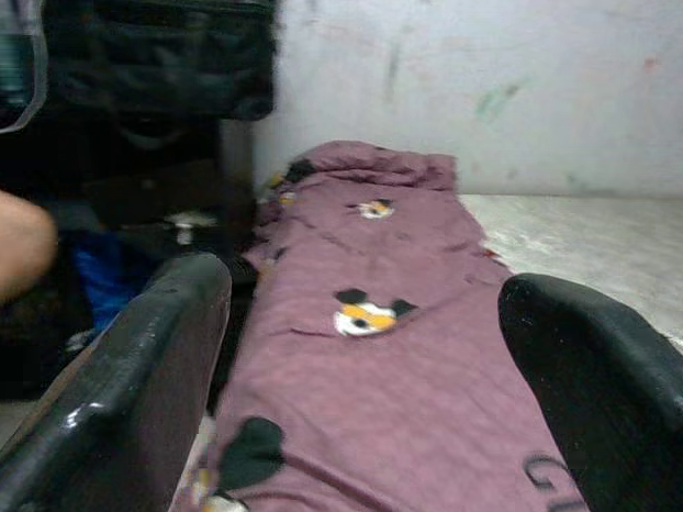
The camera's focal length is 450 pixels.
<question>Can you tell me whether the surface at (370, 198) or the surface at (533, 364) is closer to the camera?</question>
<answer>the surface at (533, 364)</answer>
<question>Can you tell me whether the surface at (211, 276) or the surface at (400, 42) is closer to the camera?</question>
<answer>the surface at (211, 276)</answer>
<question>Depth-wise, the surface at (238, 398) or the surface at (424, 176): which comes first?</question>
<answer>the surface at (238, 398)</answer>
<question>Depth reading at the surface at (420, 167)?</question>
<answer>1.269 meters</answer>
<question>How far are the surface at (211, 276) and the surface at (400, 42) from each other?</question>
<answer>1.319 meters</answer>
<question>What is the distance between the surface at (370, 198) and the surface at (424, 176), measured point to point?</question>
<answer>0.199 meters</answer>
